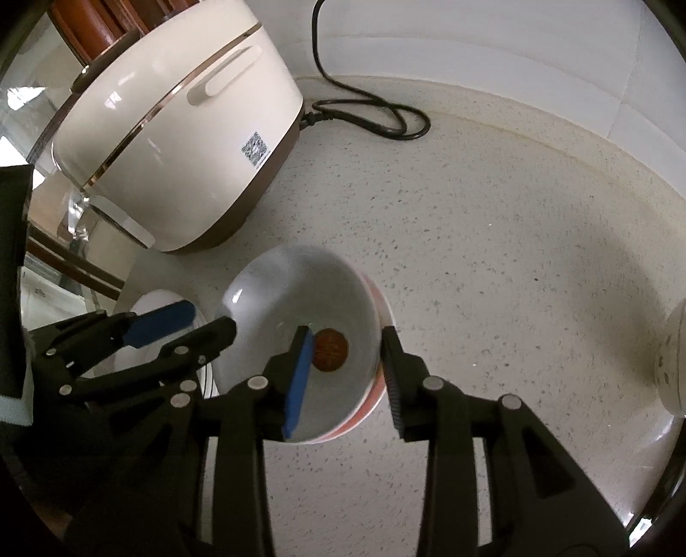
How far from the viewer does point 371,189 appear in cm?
21.5

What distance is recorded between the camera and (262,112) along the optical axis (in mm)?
185

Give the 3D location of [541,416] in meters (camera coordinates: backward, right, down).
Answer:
(-0.108, 0.119, 0.087)

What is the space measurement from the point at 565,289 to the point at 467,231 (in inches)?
3.43

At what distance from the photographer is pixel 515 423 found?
0.056m

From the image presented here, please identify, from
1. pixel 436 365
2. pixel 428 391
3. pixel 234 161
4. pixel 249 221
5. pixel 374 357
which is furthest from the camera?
pixel 249 221

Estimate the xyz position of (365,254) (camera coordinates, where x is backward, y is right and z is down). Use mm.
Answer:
(-190, 16, -13)

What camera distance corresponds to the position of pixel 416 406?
7.4cm

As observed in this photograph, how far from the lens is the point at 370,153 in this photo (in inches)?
9.19

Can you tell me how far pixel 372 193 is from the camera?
0.213 meters

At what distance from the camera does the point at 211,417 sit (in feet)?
0.208

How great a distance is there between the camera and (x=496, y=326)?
14.3 centimetres

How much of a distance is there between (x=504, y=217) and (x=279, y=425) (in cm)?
19.6

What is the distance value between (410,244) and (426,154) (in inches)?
3.79

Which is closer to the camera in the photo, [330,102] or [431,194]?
[431,194]

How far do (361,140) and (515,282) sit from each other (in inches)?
7.67

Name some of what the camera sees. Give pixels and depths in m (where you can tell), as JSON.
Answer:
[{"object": "red-edged plate", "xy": [369, 406]}, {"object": "speckled cream stone countertop", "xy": [493, 239], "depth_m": 0.167}, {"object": "cream rice cooker", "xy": [171, 129], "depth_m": 0.132}]

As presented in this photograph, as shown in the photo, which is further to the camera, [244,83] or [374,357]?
[244,83]
